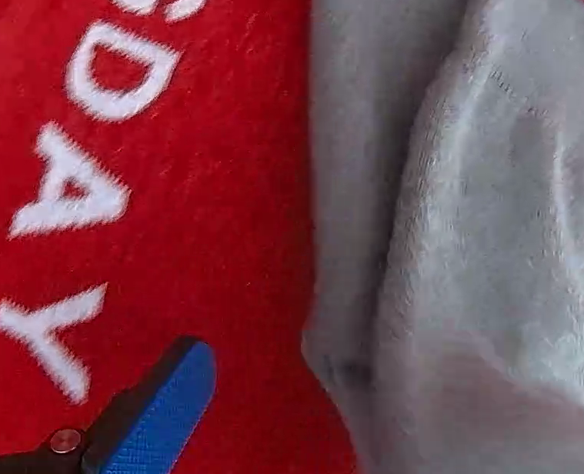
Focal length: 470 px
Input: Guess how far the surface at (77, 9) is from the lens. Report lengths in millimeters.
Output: 140 mm.
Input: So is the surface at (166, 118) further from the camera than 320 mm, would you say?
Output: No.
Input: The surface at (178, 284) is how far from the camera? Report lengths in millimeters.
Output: The depth is 148 mm.
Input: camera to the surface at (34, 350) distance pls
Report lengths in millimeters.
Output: Approximately 134 mm.
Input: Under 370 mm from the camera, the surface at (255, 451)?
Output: Yes.
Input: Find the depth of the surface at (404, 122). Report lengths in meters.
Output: Roughly 0.165 m.
